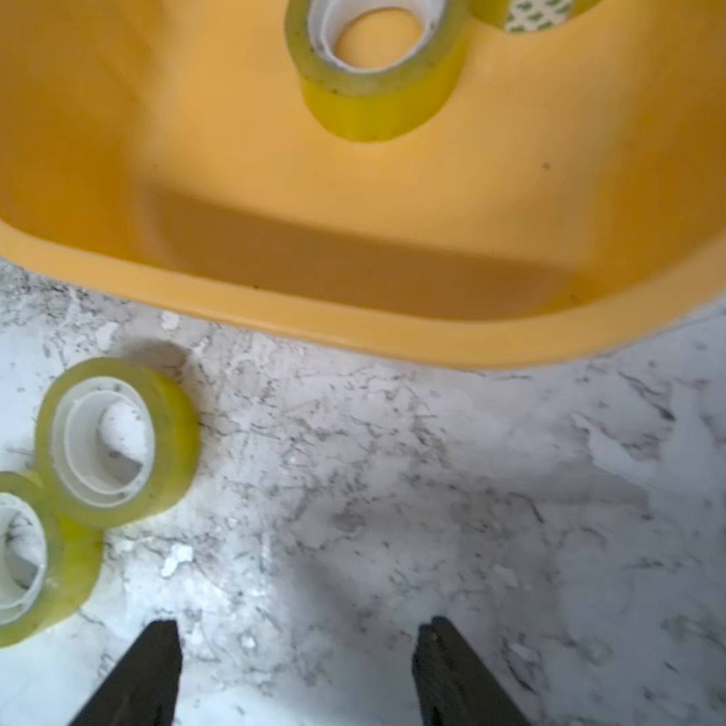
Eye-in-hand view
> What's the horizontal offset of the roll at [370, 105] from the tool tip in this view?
Right: 0.018 meters
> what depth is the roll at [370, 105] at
0.124 meters
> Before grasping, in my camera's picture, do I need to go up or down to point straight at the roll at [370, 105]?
Up
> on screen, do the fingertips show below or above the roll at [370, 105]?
Below
